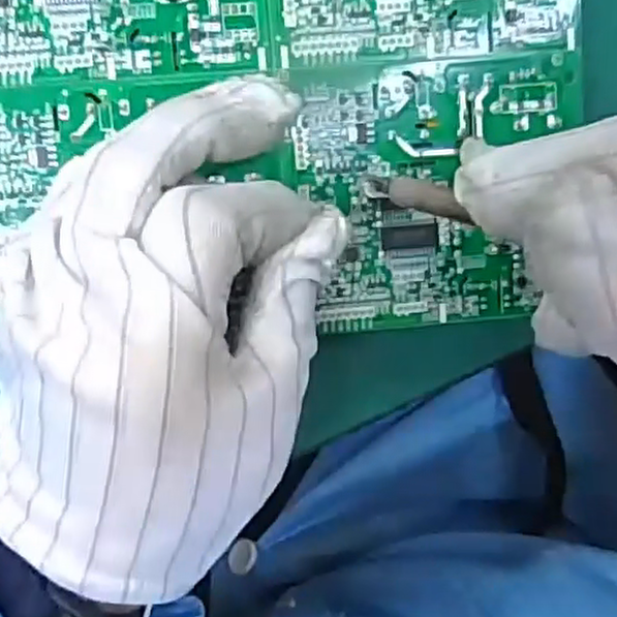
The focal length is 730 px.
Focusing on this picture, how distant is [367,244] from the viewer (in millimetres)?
234

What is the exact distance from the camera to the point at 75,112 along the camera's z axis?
0.220 m

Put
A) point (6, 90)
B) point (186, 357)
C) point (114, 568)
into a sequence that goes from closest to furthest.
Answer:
1. point (186, 357)
2. point (114, 568)
3. point (6, 90)

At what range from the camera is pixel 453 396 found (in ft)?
1.494

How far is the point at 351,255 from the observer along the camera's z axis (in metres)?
0.234

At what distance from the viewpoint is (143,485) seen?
17.6 centimetres

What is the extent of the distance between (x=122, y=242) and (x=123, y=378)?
0.031 m

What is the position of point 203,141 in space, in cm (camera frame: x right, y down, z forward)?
(-2.7, -4.2, 18.3)

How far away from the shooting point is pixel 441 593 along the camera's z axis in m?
0.278

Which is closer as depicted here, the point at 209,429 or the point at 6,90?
the point at 209,429

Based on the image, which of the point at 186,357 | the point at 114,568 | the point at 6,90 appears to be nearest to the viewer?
the point at 186,357

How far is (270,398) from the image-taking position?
0.190m

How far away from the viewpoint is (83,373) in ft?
0.538

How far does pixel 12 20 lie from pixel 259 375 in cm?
13.0

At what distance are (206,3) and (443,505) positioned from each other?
0.988 feet

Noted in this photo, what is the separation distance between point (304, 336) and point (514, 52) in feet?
0.373

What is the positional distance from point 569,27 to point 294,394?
0.146 m

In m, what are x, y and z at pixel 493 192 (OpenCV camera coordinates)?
(0.044, -0.028, 0.176)

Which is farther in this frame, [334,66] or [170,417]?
[334,66]

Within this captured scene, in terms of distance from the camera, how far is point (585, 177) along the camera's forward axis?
6.11 inches

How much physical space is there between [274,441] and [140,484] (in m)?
0.037

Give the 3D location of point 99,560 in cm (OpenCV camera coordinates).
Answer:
(-5.4, 6.5, 18.7)
